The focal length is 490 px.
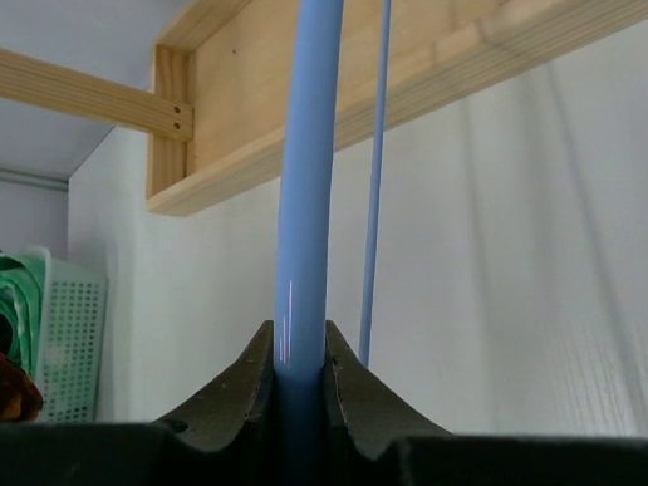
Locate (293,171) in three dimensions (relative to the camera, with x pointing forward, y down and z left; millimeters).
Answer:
(105, -15, 7)

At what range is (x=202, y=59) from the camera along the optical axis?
0.643 m

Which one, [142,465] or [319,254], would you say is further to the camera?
[319,254]

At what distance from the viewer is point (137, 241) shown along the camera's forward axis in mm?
737

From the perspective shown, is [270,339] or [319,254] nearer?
[319,254]

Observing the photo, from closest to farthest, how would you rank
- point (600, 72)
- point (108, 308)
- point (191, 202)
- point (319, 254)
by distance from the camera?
point (319, 254)
point (600, 72)
point (191, 202)
point (108, 308)

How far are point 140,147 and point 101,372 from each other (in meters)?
0.370

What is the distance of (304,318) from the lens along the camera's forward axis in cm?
9.9

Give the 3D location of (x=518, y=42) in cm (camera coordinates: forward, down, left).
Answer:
(30.1, -12.0, -11.6)

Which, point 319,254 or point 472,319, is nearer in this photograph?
point 319,254

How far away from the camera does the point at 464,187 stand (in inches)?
13.74

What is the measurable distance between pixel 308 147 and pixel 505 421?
0.266 m

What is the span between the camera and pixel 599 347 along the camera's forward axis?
0.898ft

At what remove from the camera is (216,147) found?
592 millimetres

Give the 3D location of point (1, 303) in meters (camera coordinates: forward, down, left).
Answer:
(0.680, 0.086, 0.459)

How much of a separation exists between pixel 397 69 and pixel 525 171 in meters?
0.110

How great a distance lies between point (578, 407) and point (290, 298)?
24.7 centimetres

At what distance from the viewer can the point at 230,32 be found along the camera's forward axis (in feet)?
1.963

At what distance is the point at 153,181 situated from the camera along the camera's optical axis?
1.986 ft

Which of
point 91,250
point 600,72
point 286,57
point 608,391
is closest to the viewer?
point 608,391

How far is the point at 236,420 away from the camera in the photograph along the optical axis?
78mm

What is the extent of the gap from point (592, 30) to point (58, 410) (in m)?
0.806

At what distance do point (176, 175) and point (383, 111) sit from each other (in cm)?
34.3
